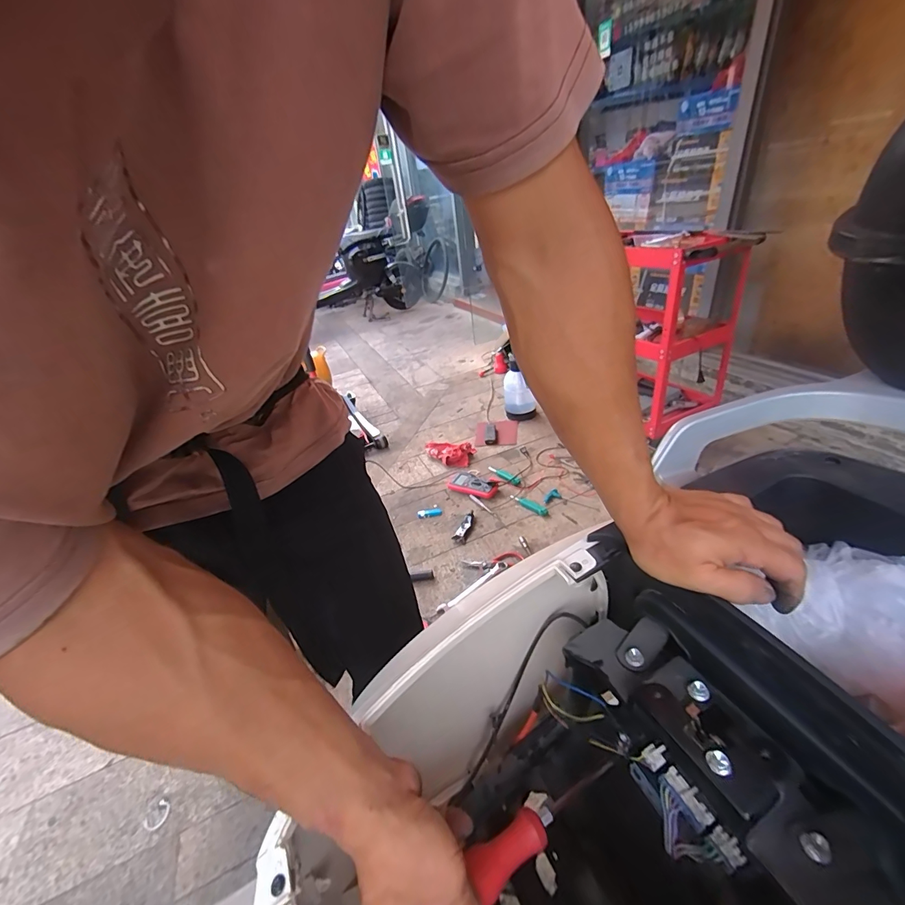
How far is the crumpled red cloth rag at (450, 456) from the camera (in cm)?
175.1
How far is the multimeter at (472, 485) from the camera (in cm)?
154.6
